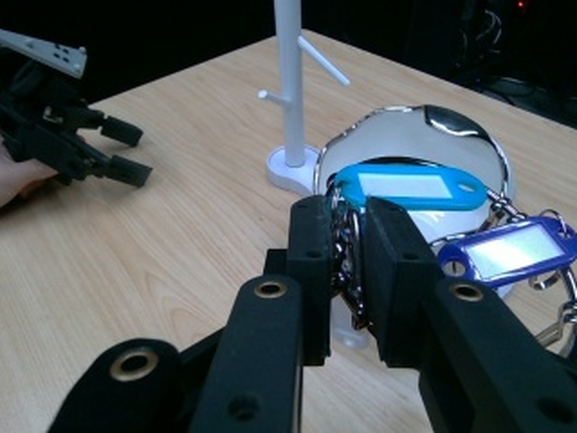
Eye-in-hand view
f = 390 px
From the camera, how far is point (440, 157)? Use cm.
30.9 centimeters.
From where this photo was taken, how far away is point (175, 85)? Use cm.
57.0 centimeters.
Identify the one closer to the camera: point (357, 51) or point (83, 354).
Point (83, 354).
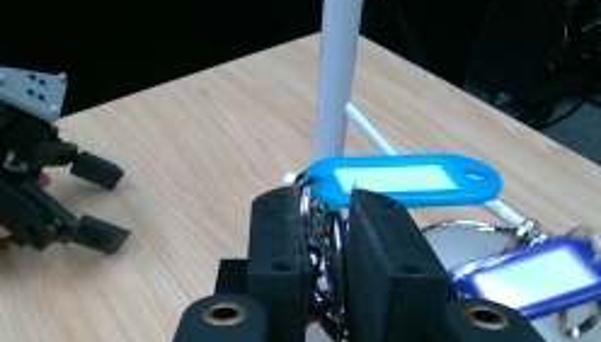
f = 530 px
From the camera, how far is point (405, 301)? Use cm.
7.5 centimeters.
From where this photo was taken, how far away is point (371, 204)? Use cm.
9.8 centimeters.
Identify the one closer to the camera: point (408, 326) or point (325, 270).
Point (408, 326).
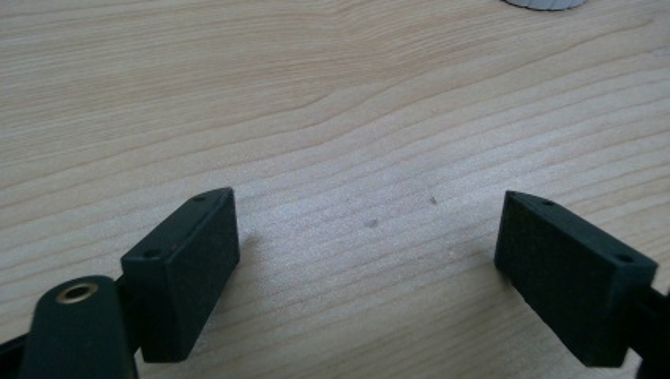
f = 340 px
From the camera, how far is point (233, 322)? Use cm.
9.4 centimeters.
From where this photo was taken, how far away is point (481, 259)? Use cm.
10.5 centimeters.
